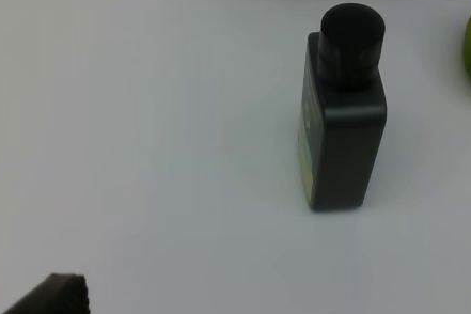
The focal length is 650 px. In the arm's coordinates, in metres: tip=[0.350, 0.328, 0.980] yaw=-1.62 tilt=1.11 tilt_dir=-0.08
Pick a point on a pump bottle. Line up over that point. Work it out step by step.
Pump bottle: pixel (342, 118)
Spot straight below the gripper: below the picture
Gap right in the picture ≈ 0.047 m
Gap up in the picture ≈ 0.166 m
Picture right, in the arm's axes = (cos(yaw), sin(yaw)) = (cos(-1.62), sin(-1.62)) = (-0.049, -0.999)
Picture up, in the arm's axes = (-sin(yaw), cos(yaw)) = (0.999, -0.049)
Move = gap right × picture right + gap up × picture up = 0.047 × (-0.049, -0.999) + 0.166 × (0.999, -0.049) = (0.164, -0.055) m
New position = tip + move = (0.350, 0.328) + (0.164, -0.055) = (0.514, 0.273) m
Length of the move = √(0.164² + (-0.055)²) = 0.173 m
Lined up before the move (within 0.02 m)? 0.173 ≥ 0.02, so no
